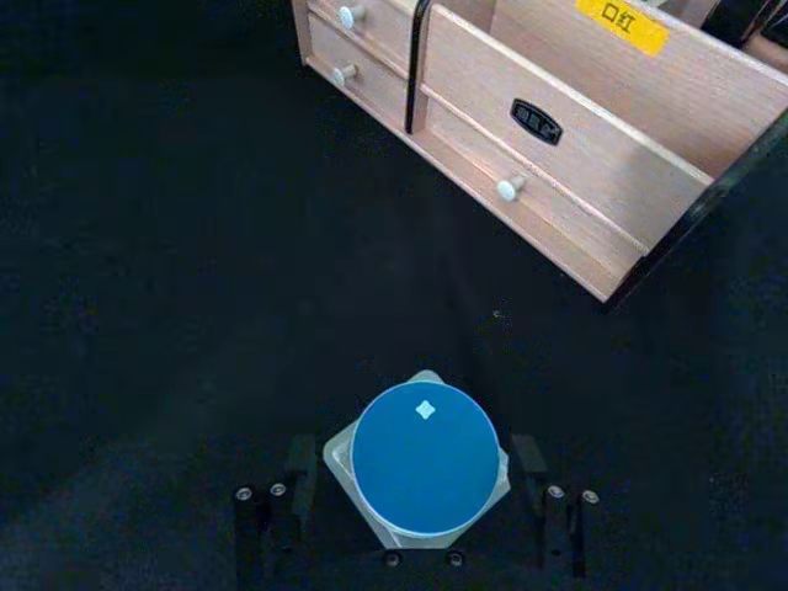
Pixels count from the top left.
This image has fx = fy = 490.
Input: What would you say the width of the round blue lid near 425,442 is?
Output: Close to 5.2 centimetres.
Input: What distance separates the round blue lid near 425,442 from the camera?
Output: It's roughly 17.2 centimetres from the lens.
